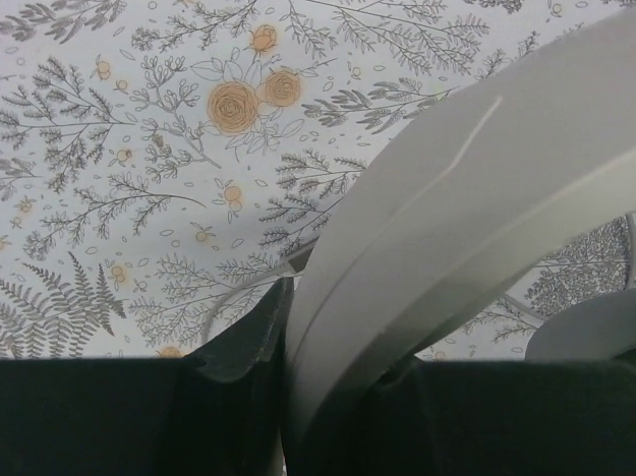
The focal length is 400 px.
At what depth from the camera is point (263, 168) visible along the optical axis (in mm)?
309

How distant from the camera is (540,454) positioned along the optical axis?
0.102ft

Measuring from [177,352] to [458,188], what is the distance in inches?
12.50

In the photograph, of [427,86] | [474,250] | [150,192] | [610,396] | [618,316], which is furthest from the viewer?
[150,192]

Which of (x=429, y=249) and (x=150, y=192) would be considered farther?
(x=150, y=192)

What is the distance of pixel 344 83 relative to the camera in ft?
0.98

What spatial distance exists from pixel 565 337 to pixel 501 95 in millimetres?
143

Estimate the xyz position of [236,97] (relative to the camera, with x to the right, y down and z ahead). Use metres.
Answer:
(-0.062, -0.108, 0.305)

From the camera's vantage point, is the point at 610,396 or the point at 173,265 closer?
the point at 610,396

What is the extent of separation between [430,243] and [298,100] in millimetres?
264

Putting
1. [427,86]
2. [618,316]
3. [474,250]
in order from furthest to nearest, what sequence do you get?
[427,86] > [618,316] > [474,250]

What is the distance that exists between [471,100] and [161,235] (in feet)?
0.96

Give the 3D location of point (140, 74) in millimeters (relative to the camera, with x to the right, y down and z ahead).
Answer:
(-138, -127, 308)

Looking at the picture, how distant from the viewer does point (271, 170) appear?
0.31m

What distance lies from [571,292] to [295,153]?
23.5 centimetres

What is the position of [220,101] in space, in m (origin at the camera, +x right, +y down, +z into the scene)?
(-0.075, -0.105, 0.306)

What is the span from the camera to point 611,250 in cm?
29.8

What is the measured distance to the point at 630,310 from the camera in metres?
0.16

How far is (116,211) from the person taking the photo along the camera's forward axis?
32.0 centimetres

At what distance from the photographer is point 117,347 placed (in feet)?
1.09

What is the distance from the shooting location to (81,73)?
0.31 metres

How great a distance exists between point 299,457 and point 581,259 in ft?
0.99

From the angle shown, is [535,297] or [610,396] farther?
[535,297]
